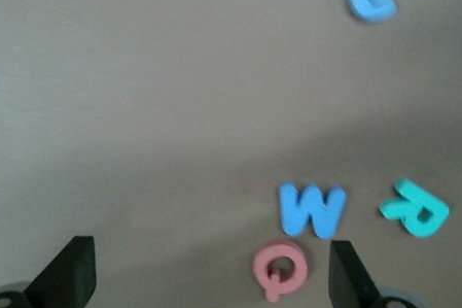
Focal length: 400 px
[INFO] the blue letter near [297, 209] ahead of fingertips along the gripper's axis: 2.8 inches
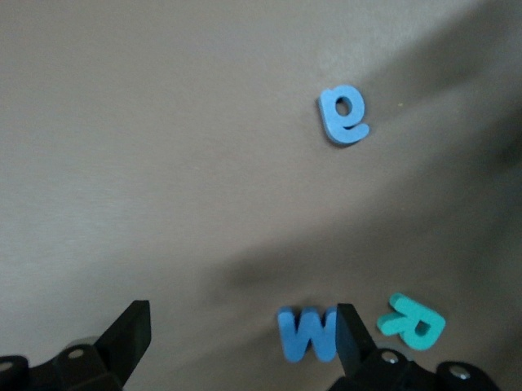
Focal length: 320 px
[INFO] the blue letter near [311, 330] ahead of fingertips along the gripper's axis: 0.8 inches
